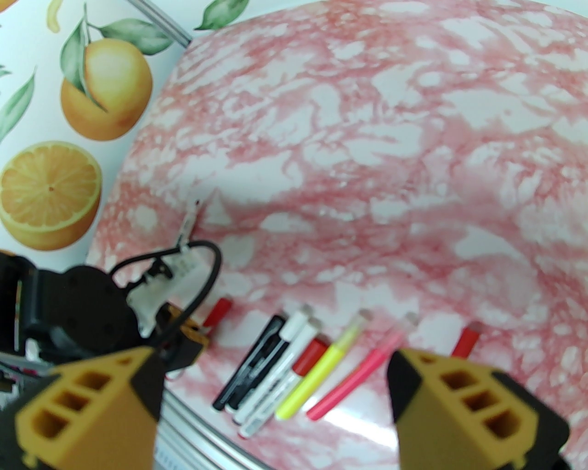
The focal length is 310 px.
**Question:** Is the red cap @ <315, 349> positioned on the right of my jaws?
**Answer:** yes

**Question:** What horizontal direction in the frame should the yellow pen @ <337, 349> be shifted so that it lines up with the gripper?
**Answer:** left

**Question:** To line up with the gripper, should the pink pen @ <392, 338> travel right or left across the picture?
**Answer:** left

